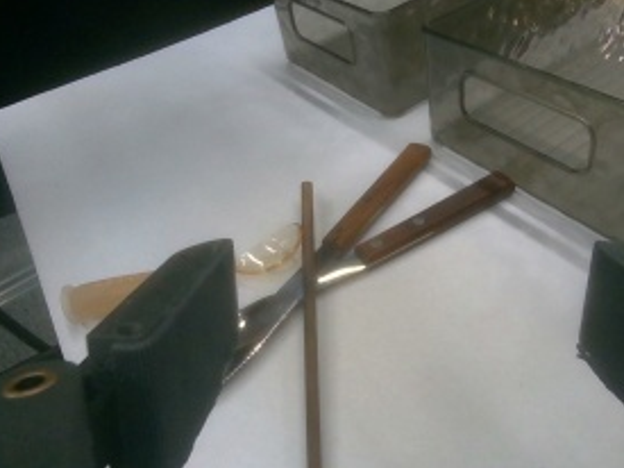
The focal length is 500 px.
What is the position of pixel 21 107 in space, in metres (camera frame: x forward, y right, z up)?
(0.478, -0.263, 0.115)

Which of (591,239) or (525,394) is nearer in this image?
(525,394)

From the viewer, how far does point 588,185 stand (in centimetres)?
22.4

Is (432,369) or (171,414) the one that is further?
(432,369)

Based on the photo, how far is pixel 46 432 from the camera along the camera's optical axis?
5.6 centimetres

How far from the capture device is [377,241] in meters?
0.255

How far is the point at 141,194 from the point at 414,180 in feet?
0.599

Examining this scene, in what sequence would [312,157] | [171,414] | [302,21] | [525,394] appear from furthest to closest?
[302,21] → [312,157] → [525,394] → [171,414]

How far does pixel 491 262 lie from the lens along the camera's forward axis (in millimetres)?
242

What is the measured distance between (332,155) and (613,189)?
177mm

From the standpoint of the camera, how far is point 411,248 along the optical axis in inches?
10.21

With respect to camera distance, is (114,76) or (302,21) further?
(114,76)

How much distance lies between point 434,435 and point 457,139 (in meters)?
0.179

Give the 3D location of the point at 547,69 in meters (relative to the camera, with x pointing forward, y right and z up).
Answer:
(0.351, 0.176, 0.123)

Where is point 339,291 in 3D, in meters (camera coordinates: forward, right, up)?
(0.250, 0.014, -0.029)

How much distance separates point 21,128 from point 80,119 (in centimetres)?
5.4

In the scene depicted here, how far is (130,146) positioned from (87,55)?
0.918 metres

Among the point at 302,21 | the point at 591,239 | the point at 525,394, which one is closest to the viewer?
the point at 525,394

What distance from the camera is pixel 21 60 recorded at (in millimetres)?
1130

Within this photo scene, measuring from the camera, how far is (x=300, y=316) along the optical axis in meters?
0.243

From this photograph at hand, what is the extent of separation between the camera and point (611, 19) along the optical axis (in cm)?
37.1

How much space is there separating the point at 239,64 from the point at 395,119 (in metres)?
0.182

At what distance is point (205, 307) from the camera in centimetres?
8.4
